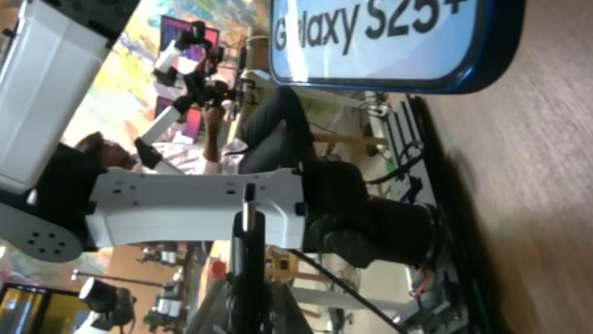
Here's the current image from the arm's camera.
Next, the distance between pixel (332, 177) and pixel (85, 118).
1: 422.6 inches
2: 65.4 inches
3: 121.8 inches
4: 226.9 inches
3: 121.8 inches
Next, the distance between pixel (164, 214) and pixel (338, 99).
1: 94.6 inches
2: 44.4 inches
1: 94.6 inches
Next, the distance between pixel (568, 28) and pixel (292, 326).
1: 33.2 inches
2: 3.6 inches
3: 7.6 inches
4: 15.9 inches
4: 15.9 inches
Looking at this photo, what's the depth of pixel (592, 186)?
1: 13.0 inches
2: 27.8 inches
1: 13.0 inches
